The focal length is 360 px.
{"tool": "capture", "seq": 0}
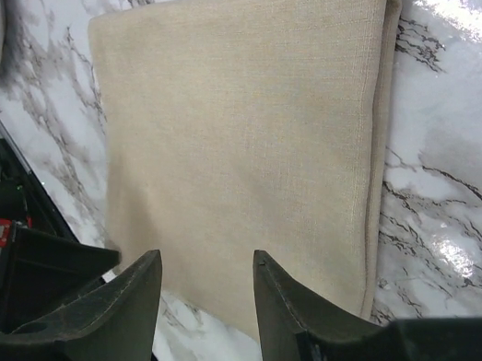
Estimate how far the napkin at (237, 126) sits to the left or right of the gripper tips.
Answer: right by 1.8 centimeters
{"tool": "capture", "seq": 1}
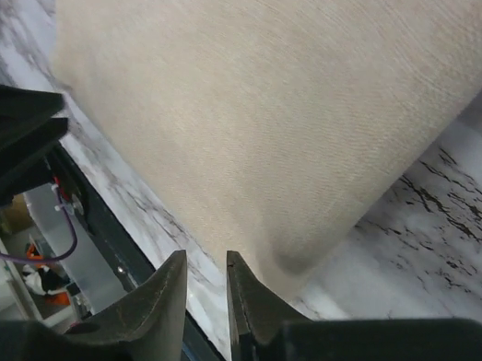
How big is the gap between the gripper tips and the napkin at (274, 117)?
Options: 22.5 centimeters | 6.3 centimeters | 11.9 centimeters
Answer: 6.3 centimeters
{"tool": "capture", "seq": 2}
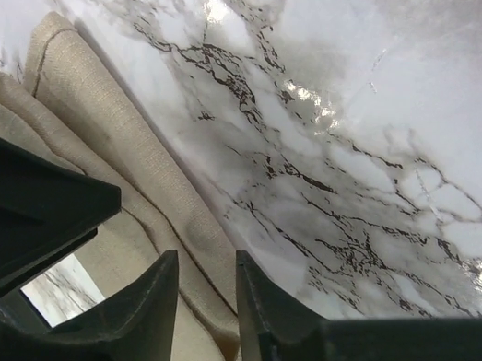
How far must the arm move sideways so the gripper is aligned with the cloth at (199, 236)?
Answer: left by 0.3 centimeters
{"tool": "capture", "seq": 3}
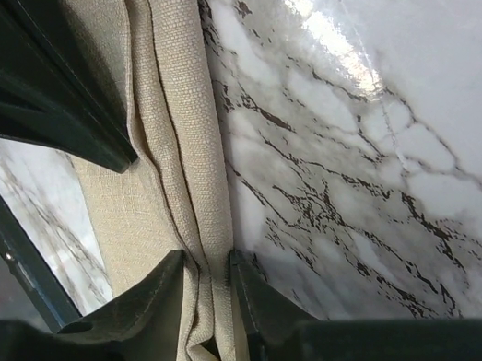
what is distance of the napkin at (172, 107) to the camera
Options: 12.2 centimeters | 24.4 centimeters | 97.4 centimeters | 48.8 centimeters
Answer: 12.2 centimeters
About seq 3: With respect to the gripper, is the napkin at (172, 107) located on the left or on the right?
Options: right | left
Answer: left
